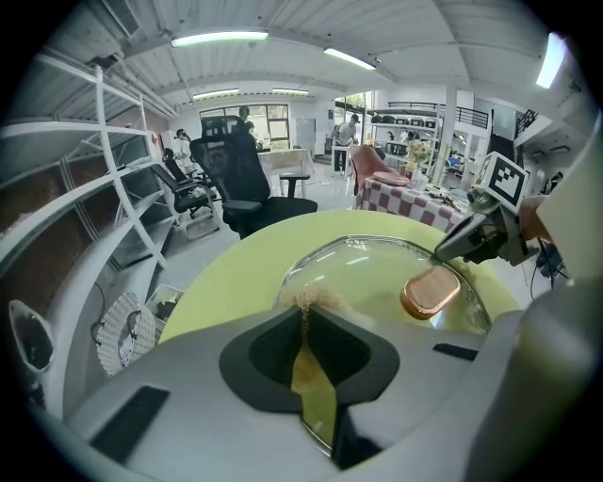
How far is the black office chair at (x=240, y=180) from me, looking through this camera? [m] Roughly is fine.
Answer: 0.93 metres
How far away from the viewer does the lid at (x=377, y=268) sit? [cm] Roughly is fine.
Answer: 20 centimetres
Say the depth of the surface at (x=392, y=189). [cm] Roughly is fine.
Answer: 71 centimetres
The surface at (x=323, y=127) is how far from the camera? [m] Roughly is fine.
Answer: 4.58 metres
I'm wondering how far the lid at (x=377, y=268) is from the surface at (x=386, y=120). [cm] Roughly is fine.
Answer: 460 centimetres
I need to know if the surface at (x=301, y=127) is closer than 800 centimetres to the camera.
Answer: yep
